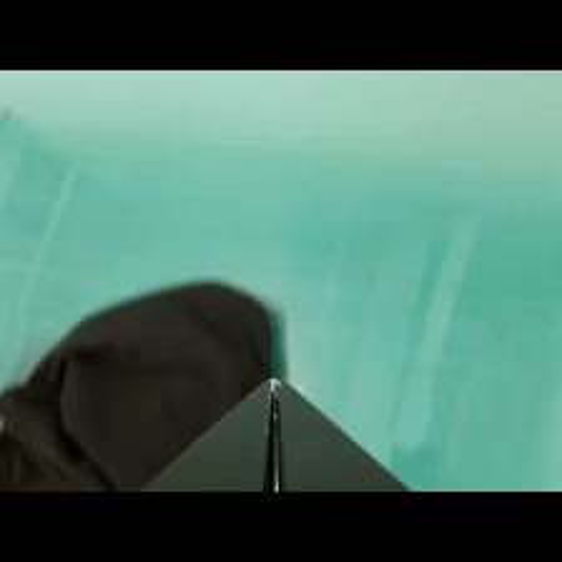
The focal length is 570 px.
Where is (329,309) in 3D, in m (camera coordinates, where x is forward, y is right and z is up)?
(0.506, 0.076, 0.002)

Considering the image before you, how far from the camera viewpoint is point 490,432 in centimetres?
44.8

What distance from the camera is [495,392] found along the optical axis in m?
0.45

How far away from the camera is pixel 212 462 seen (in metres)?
0.11

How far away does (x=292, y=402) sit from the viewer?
0.15m

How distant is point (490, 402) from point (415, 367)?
0.204 ft

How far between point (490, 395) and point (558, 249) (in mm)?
132

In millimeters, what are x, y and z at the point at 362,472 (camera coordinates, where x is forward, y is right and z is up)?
(110, 23, -31)

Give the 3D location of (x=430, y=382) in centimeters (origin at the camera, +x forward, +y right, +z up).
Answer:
(46.8, 15.2, -5.7)

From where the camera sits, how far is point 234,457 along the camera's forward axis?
116 millimetres

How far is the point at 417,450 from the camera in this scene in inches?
18.06

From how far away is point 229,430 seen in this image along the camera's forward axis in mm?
130

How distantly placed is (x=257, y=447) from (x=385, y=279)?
400 mm

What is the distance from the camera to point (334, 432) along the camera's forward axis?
0.427 feet

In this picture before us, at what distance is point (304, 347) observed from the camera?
0.50 meters

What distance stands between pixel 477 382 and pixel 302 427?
0.37m
